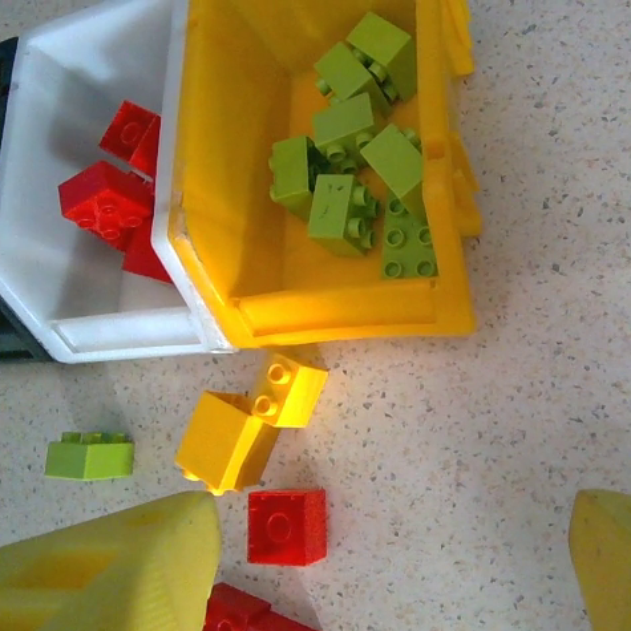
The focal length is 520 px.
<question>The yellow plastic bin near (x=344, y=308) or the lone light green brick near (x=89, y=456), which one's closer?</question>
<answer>yellow plastic bin</answer>
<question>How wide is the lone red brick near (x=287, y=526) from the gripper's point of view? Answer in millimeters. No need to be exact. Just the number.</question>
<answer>37</answer>
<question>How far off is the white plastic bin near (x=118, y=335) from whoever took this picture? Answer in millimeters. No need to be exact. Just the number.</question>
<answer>273</answer>
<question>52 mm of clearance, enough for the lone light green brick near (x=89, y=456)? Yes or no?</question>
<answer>yes</answer>
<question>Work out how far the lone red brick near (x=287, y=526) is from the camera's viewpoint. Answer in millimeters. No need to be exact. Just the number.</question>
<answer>236</answer>
